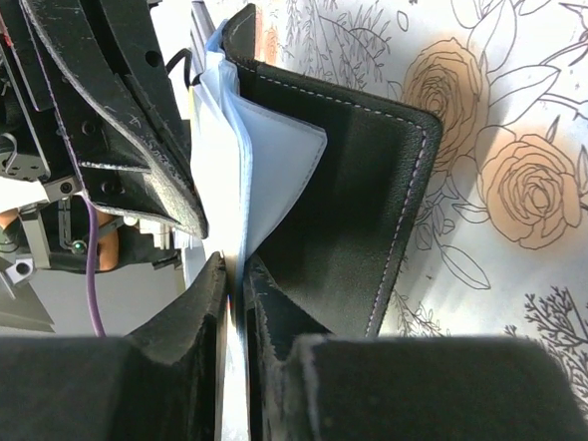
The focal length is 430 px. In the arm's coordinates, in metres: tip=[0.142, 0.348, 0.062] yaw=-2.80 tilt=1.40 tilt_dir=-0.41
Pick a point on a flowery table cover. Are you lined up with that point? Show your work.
Flowery table cover: at (505, 44)
Going straight down, the gripper lands at: (301, 255)
Error right in the picture ≈ 0.049 m
Error up in the picture ≈ 0.063 m
Picture right, in the arm's axes = (cos(yaw), sin(yaw)) = (cos(-2.80), sin(-2.80)) = (-0.942, -0.335)
Picture up, in the arm's axes = (-sin(yaw), cos(yaw)) = (0.335, -0.942)
Move = error right × picture right + error up × picture up = 0.049 × (-0.942, -0.335) + 0.063 × (0.335, -0.942) = (-0.025, -0.076) m
Goal = tip + move = (0.142, 0.348) + (-0.025, -0.076) = (0.117, 0.272) m
Length of the move = √((-0.025)² + (-0.076)²) = 0.080 m
Lined up (within 0.02 m)? 0.080 ≥ 0.02, so no
